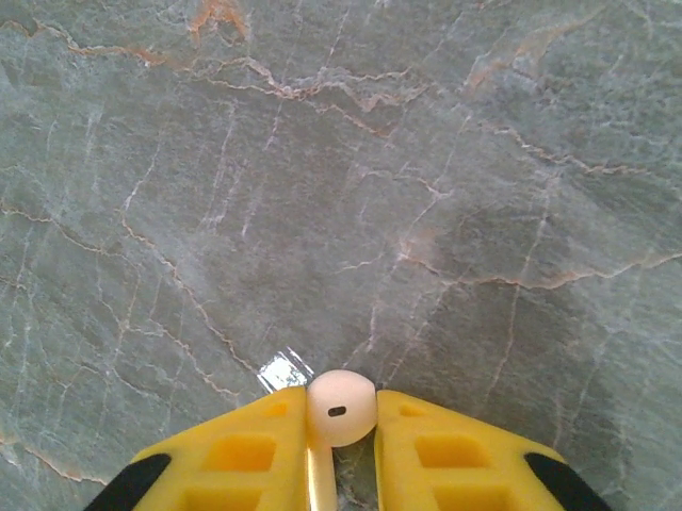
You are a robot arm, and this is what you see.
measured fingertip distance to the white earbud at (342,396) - 0.008 m
